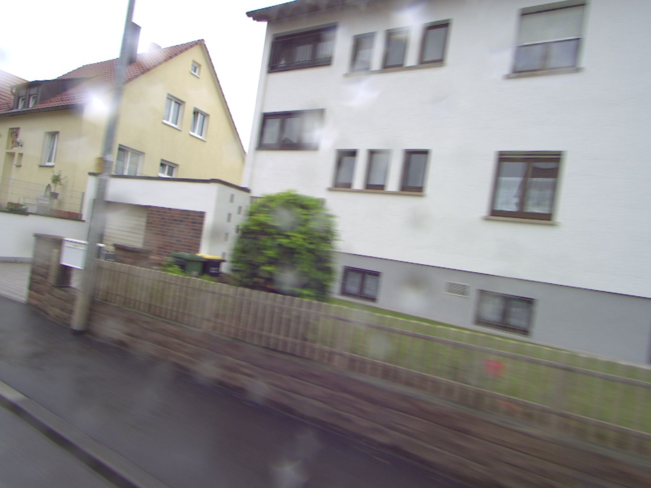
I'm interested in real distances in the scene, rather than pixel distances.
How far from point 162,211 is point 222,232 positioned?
7.25 ft

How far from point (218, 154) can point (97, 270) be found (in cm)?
1587

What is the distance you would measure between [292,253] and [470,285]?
5.12m

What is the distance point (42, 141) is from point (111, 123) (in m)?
14.0

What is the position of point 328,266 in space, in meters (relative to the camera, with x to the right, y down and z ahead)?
(0.03, 0.24, 4.41)

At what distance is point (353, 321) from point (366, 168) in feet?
15.3

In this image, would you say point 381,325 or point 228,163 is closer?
point 381,325

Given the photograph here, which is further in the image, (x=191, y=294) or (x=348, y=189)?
(x=348, y=189)

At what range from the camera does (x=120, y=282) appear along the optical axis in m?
5.05

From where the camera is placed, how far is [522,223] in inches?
300

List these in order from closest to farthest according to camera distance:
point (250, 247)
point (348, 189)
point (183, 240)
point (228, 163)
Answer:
point (250, 247) → point (348, 189) → point (183, 240) → point (228, 163)

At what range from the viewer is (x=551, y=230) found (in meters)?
7.36

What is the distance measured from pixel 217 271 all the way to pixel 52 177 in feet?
33.6

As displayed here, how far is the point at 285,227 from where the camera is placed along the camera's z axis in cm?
407

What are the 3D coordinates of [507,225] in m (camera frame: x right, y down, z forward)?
(3.40, -0.34, 7.73)

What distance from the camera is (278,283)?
408 cm

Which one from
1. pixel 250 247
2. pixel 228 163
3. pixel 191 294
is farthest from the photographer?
pixel 228 163

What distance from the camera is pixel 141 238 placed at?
39.1 ft

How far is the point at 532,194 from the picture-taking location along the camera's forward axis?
25.6ft

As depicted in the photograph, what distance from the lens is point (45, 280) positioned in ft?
19.9

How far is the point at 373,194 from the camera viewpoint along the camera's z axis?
914cm

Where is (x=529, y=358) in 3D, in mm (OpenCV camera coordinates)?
(2415, 1316, 4852)

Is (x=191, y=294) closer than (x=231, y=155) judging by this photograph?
Yes
